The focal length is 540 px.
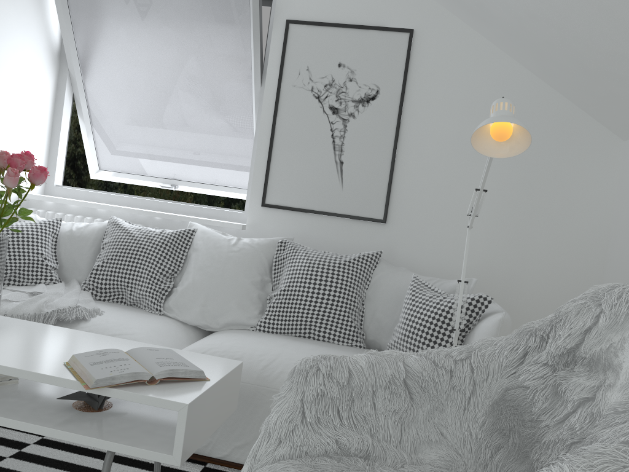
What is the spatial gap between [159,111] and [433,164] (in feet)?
5.93

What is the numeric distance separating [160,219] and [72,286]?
0.70 metres

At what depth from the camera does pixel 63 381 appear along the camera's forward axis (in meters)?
1.42

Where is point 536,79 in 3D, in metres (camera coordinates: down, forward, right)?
(-0.83, 2.88, 1.17)

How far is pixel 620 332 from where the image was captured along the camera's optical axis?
117cm

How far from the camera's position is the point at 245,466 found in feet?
4.19

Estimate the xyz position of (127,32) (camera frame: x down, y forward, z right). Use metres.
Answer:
(-1.24, 3.33, -1.14)

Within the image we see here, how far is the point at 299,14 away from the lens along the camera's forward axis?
3.10 meters

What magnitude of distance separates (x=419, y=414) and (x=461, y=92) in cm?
208

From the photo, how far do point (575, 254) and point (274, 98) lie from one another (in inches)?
72.8

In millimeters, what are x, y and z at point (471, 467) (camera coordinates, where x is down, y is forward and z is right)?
(538, 1266, 365)

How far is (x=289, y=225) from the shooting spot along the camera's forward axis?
312 centimetres

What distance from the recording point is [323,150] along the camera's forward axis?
121 inches

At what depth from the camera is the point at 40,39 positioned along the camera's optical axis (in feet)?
10.9

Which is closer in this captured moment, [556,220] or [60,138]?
[556,220]

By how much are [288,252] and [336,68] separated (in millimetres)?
1109

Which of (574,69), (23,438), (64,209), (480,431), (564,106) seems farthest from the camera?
(64,209)

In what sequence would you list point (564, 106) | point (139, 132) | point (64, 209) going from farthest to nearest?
point (139, 132)
point (64, 209)
point (564, 106)

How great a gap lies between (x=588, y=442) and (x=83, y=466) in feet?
5.65

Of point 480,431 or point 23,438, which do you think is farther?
point 23,438

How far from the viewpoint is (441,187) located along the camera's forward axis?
2.97m

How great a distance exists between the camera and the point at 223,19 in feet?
10.4

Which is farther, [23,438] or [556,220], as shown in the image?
[556,220]
